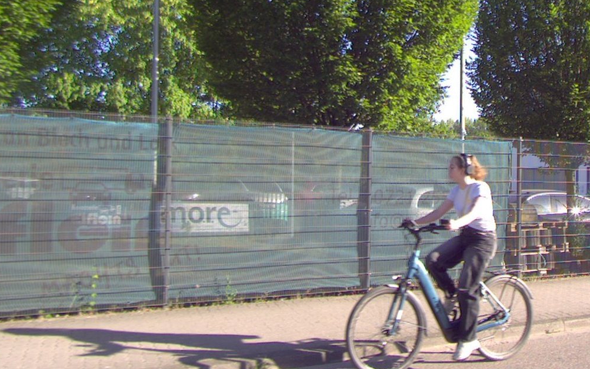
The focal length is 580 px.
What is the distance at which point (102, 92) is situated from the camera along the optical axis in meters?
36.0

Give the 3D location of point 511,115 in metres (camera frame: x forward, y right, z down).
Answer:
(9.68, 3.79, -1.16)

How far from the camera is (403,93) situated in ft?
26.2

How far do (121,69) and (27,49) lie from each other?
110 ft

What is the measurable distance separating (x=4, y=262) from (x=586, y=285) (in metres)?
7.20

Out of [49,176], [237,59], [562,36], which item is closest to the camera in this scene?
[49,176]

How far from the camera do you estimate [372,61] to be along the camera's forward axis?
744 cm

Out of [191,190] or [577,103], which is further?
[577,103]

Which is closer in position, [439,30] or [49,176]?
[49,176]

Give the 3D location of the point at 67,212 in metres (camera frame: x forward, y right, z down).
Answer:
(6.50, -2.34, 0.28)

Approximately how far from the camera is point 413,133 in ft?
25.5

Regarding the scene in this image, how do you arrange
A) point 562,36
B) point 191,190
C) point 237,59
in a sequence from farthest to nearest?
point 562,36 → point 237,59 → point 191,190

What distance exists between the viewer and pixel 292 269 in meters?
7.35

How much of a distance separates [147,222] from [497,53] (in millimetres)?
6592

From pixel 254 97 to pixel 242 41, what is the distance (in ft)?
2.76

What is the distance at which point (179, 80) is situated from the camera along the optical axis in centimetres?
3661

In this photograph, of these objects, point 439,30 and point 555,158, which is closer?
point 439,30

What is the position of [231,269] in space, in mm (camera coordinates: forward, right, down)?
(7135, -732, 966)

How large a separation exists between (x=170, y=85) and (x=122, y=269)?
29.9 m

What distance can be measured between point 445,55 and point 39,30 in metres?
5.41

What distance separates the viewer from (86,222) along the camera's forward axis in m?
6.62

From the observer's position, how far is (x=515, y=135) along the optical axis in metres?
9.69

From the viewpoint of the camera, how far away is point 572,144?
30.6 ft
